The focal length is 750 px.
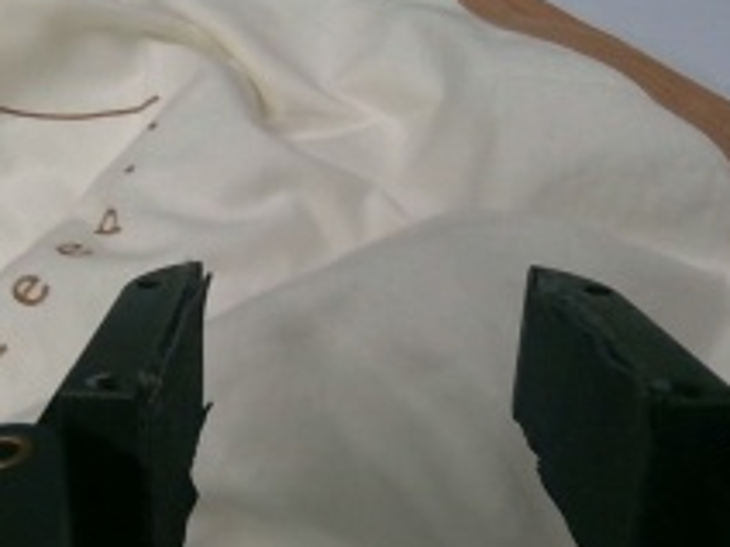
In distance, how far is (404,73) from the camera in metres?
0.209

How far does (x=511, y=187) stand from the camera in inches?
7.58

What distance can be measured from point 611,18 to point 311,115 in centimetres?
9.1

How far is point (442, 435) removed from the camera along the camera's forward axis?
0.499ft

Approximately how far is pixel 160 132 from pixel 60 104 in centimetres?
3.4

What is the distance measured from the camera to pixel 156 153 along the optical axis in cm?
19.4

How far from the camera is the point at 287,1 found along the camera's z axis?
231 mm

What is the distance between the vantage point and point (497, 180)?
0.194m

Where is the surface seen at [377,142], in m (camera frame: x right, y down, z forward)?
(0.003, -0.035, 0.203)

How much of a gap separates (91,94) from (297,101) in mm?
59

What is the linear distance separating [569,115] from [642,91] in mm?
23

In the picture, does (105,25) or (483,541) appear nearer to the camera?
(483,541)

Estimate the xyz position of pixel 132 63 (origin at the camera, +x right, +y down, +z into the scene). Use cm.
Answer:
(-6.7, -6.1, 21.0)

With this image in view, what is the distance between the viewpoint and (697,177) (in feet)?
0.636

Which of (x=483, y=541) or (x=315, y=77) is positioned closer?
(x=483, y=541)

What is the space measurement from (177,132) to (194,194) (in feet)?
0.070

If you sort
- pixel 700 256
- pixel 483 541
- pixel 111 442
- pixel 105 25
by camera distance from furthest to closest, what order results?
pixel 105 25 → pixel 700 256 → pixel 483 541 → pixel 111 442

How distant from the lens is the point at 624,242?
0.186m

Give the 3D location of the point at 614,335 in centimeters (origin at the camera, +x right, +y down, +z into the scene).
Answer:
(2.6, 0.7, 8.3)

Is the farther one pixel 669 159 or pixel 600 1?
pixel 600 1

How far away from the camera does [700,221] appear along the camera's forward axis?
0.188 m

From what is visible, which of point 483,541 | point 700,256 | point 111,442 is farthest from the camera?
point 700,256

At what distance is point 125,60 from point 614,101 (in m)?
0.135
